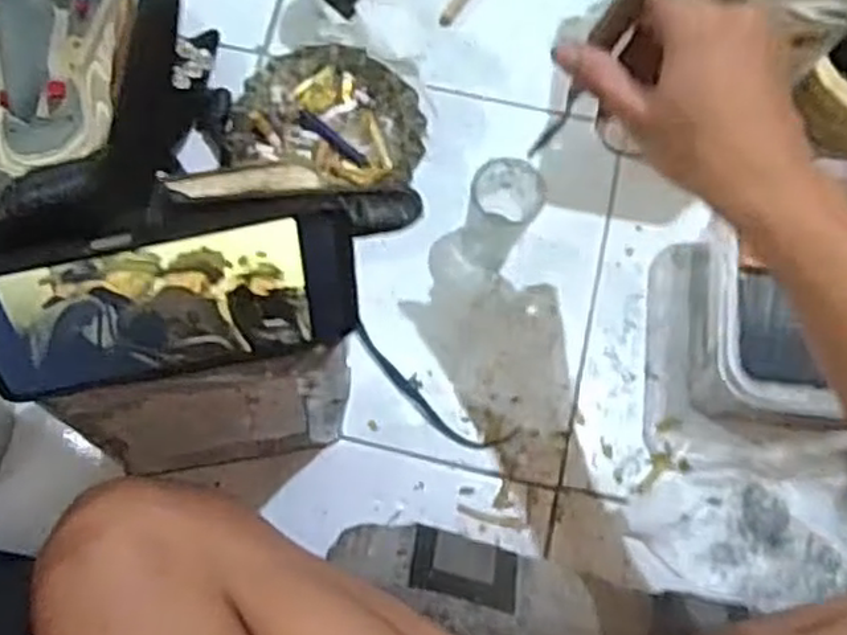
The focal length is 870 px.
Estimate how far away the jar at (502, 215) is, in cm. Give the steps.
Edges: (529, 161), (463, 255)
Physical span ≈ 8.3 cm
Span in the image = √((529 - 463)² + (255 - 161)²) = 115 px
Depth = focal length · physical span / span in the image = 870 · 8.3 / 115 = 62.8 cm
